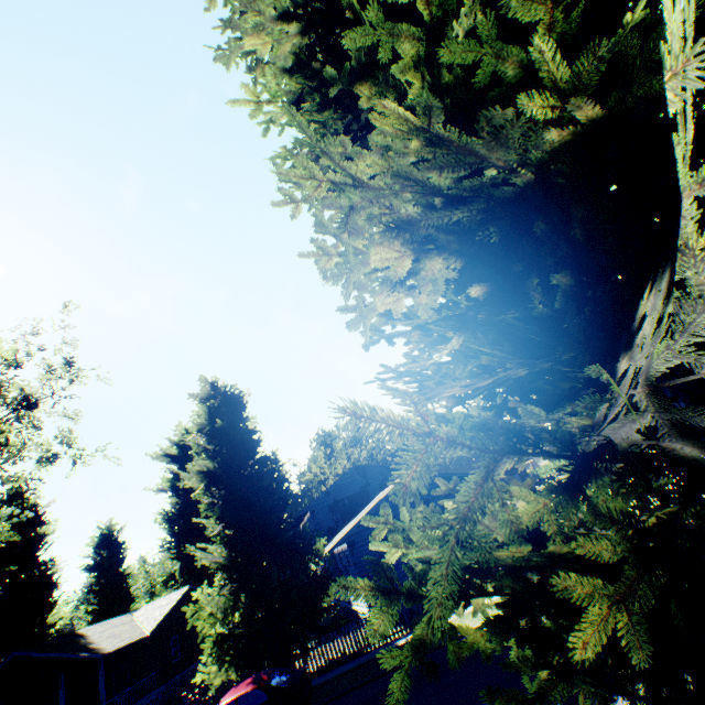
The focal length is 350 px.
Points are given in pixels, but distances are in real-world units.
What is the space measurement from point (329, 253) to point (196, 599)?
132 ft

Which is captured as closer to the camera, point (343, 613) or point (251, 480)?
point (251, 480)

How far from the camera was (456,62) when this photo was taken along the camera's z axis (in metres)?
2.59

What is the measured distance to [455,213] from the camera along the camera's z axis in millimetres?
3090

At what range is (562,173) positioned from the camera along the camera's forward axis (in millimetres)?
2668

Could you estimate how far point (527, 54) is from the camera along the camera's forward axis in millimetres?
2826

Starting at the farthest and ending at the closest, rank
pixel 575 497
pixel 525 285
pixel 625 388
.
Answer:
pixel 525 285
pixel 625 388
pixel 575 497

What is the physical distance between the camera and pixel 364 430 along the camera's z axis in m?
1.50

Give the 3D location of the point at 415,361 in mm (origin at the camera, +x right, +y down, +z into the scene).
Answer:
(1079, 159, 6004)

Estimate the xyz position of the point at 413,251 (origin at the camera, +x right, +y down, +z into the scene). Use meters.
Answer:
(0.55, -0.90, 3.16)

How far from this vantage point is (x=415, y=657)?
259 cm

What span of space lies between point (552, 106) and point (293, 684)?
1641 cm

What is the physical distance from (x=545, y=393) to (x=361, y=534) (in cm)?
2021

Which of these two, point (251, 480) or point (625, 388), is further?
point (251, 480)

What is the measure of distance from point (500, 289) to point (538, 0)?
1.93 meters

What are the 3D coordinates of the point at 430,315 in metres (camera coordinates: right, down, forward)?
(0.73, -0.35, 3.32)

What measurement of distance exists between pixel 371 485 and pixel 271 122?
31.3 metres

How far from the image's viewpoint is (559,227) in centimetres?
257

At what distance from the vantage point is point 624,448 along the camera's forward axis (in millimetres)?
2098

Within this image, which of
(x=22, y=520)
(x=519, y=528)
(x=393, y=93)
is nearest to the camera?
(x=519, y=528)

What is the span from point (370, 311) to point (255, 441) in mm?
17798

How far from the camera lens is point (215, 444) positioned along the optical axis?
19.3 m
